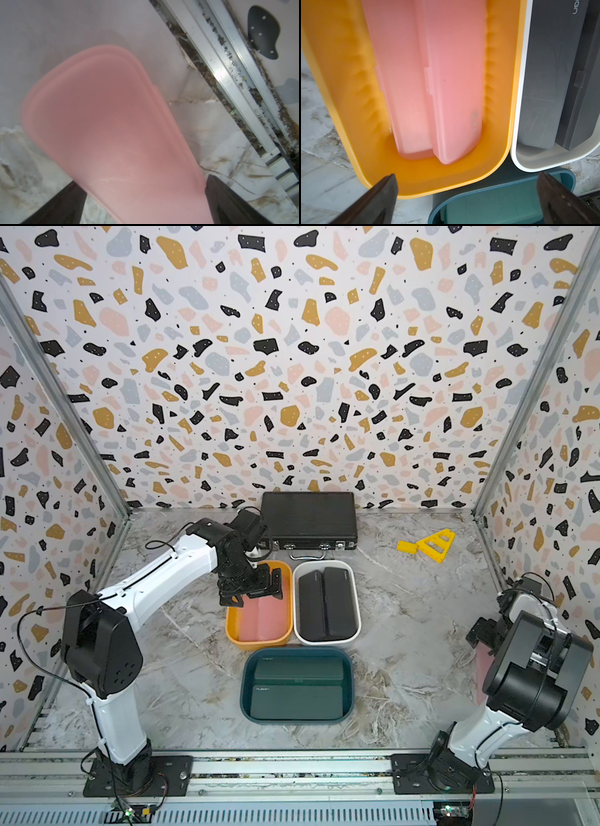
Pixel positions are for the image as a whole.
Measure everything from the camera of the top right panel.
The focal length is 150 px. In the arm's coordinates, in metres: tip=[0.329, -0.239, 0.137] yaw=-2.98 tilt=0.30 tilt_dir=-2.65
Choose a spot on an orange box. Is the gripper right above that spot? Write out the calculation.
Orange box: at (329, 55)
Where the gripper would land: (447, 119)
Offset right in the picture ≈ -0.092 m
Offset up in the picture ≈ 0.071 m
Picture right, in the arm's axes = (cos(yaw), sin(yaw)) = (cos(-2.98), sin(-2.98)) = (-0.987, -0.161)
Picture up, in the arm's axes = (-sin(yaw), cos(yaw)) = (0.161, -0.987)
Move = offset right × picture right + offset up × picture up = -0.092 × (-0.987, -0.161) + 0.071 × (0.161, -0.987) = (0.102, -0.055) m
Goal = tip + move = (0.329, -0.239) + (0.102, -0.055) = (0.431, -0.294) m
Distance to move = √(0.102² + (-0.055)²) = 0.116 m
Lined up (within 0.02 m)? 0.116 ≥ 0.02, so no
